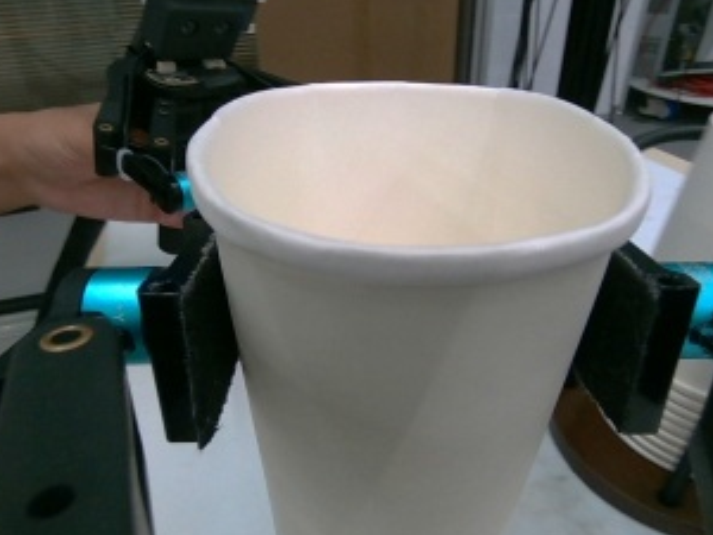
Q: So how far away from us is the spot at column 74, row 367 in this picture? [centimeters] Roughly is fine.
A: 6 centimeters
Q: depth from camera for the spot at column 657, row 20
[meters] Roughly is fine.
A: 2.61 meters
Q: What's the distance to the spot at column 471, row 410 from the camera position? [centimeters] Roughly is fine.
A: 7 centimeters
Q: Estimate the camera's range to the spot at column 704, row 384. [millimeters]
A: 185 millimeters
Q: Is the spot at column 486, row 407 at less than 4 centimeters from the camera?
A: no
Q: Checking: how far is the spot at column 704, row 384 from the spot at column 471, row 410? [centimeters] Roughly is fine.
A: 16 centimeters
